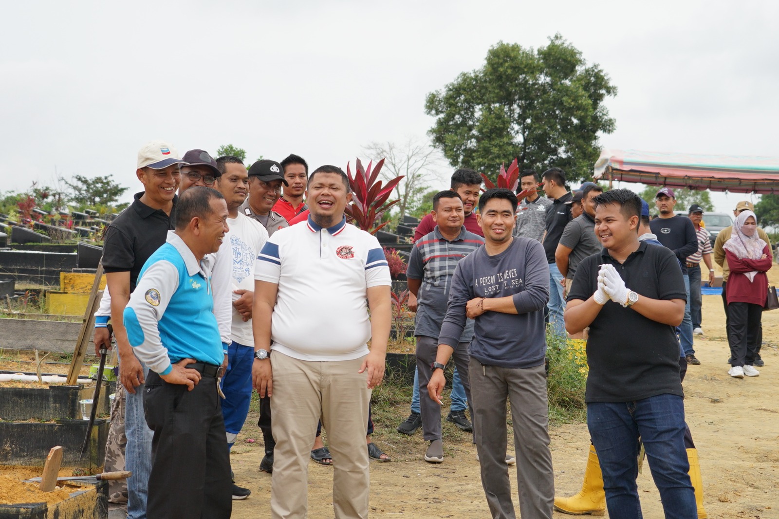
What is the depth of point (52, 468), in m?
3.289
